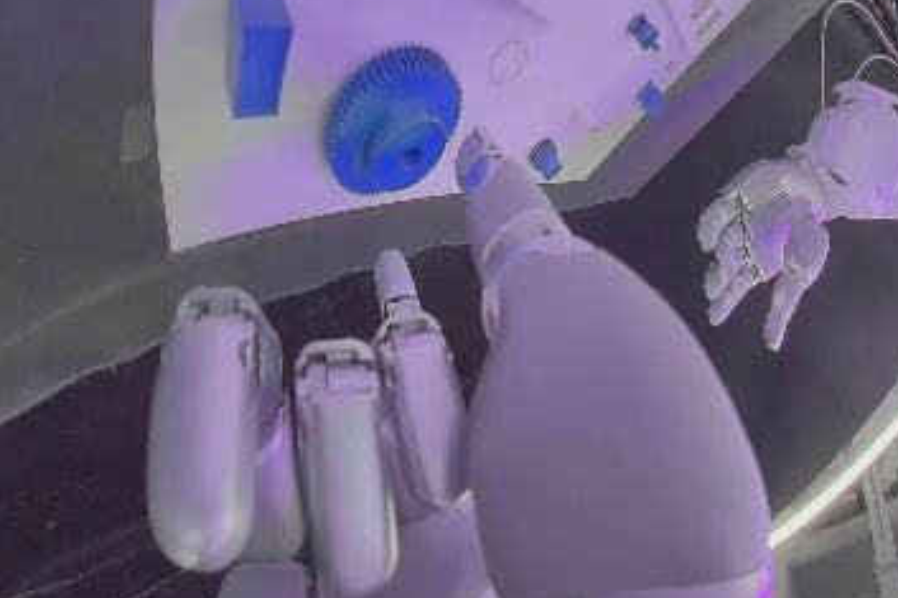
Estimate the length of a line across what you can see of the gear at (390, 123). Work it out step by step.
True size ≈ 5.7 cm
Edge pixels: (336, 178), (446, 68)
Apparent size = √((446 − 336)² + (178 − 68)²) = 156 px
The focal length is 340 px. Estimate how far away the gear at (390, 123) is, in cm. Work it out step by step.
Distance = focal length × true size / apparent size = 340 × 5.7 / 156 = 12.4 cm
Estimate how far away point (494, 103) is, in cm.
17.8
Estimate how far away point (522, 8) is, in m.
0.130
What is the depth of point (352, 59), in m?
0.104
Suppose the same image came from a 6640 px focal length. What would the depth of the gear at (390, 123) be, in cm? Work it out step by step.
Distance = focal length × true size / apparent size = 6640 × 5.7 / 156 = 242.6 cm
